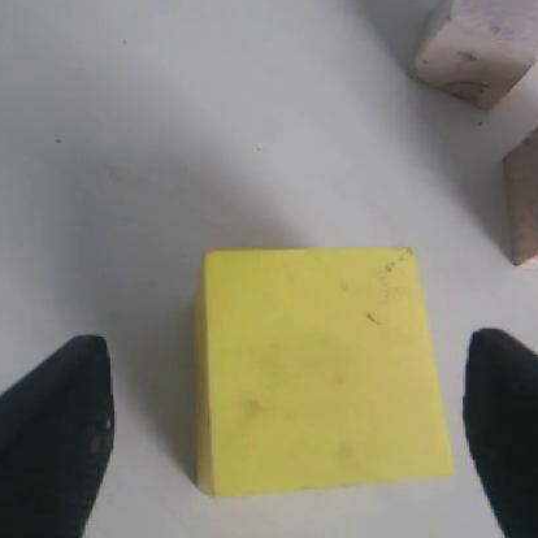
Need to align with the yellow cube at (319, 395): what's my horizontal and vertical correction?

Right by 0.8 centimetres, then down by 2.7 centimetres.

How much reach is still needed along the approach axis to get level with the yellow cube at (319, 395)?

3.1 centimetres.

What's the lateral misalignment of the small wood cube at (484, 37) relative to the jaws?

Right by 7.8 centimetres.

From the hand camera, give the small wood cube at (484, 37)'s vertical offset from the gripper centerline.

Up by 4.7 centimetres.

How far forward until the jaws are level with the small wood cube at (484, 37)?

15.1 centimetres.

